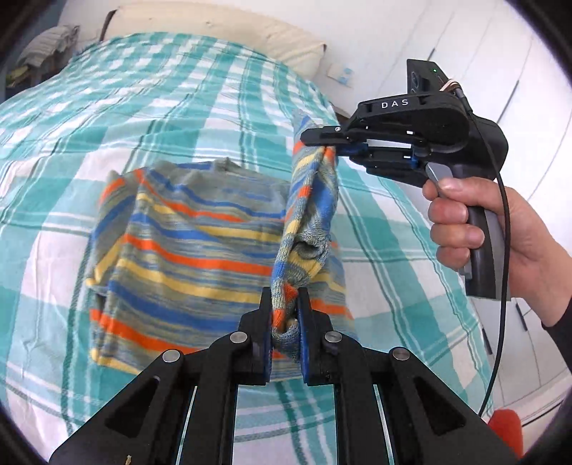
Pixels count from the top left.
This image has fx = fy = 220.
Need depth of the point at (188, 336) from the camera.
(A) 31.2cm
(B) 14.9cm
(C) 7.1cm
B
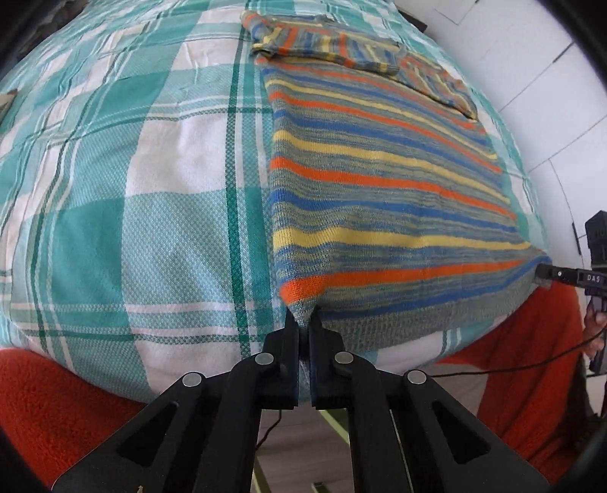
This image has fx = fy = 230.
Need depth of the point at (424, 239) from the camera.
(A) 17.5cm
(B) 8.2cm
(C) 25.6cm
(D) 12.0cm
A
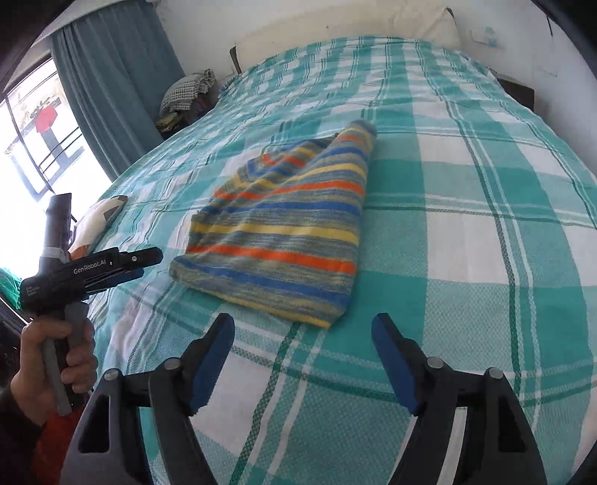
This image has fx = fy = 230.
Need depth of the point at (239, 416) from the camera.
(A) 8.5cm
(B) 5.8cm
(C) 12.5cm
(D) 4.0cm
C
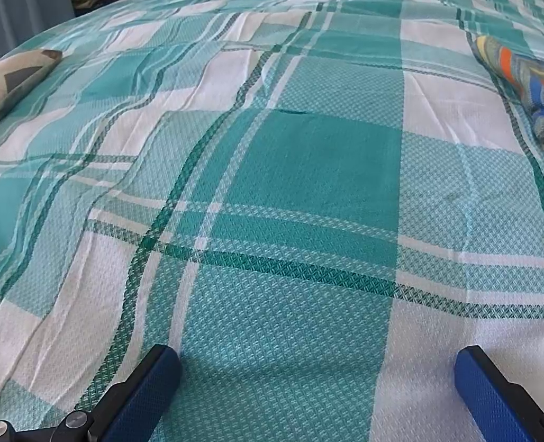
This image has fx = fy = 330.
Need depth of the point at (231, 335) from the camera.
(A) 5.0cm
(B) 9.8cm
B
